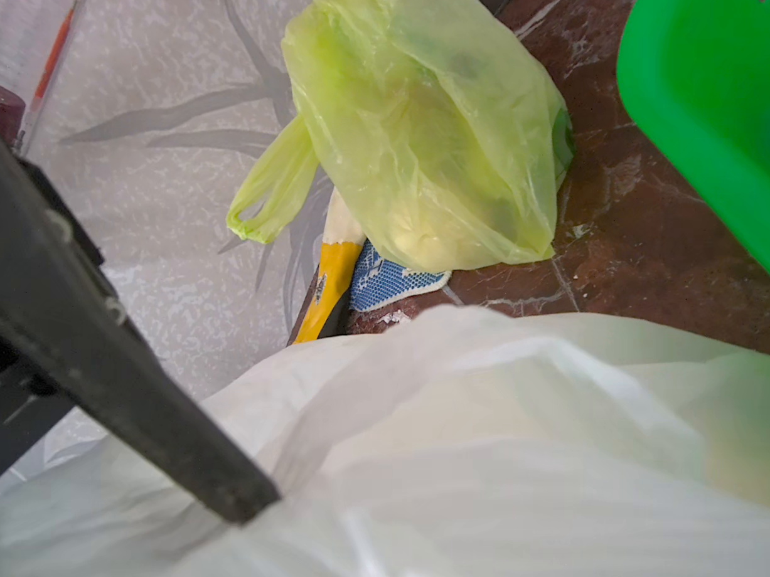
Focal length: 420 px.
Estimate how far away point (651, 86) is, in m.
0.185
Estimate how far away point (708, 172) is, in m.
0.157
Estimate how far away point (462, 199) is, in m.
0.278
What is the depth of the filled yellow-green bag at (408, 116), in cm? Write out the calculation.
True size: about 19.5 cm
Endpoints: (292, 94), (572, 149)
Size in the image = sqrt((572 - 292)^2 + (149 - 94)^2) = 285 px
Distance from the camera = focal length * true size / size in the image = 420 * 19.5 / 285 = 28.7 cm
